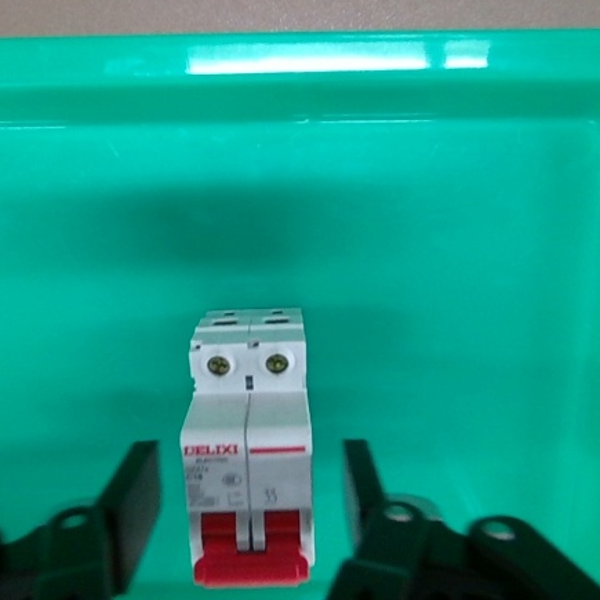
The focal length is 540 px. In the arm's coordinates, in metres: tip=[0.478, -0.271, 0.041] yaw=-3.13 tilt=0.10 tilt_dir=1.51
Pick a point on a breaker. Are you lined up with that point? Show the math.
Breaker: at (246, 462)
Spot straight below the gripper: (249, 465)
Gap right in the picture ≈ 0.000 m
Gap up in the picture ≈ 0.012 m
Picture right, in the arm's axes = (cos(yaw), sin(yaw)) = (cos(-3.13), sin(-3.13)) = (-1.000, -0.012)
Picture up, in the arm's axes = (-sin(yaw), cos(yaw)) = (0.012, -1.000)
Move = gap right × picture right + gap up × picture up = 0.000 × (-1.000, -0.012) + 0.012 × (0.012, -1.000) = (0.000, -0.012) m
New position = tip + move = (0.478, -0.271) + (0.000, -0.012) = (0.478, -0.283) m
Distance to move = √(0.000² + (-0.012)²) = 0.012 m
Lined up (within 0.02 m)? 0.012 < 0.02, so yes
